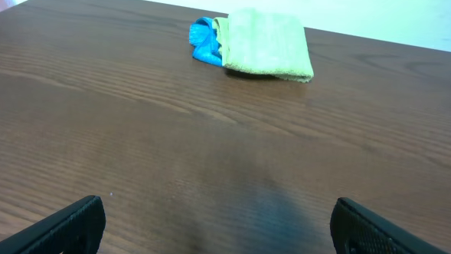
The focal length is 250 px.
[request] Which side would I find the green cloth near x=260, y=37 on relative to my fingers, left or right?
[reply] Right.
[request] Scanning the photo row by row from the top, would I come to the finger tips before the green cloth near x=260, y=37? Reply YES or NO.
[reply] NO.
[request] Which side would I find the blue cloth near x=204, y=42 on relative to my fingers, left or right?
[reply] Left.
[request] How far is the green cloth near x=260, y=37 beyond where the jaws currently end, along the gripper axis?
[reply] Approximately 13.2 in.
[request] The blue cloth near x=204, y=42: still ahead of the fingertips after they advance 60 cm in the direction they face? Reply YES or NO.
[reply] NO.
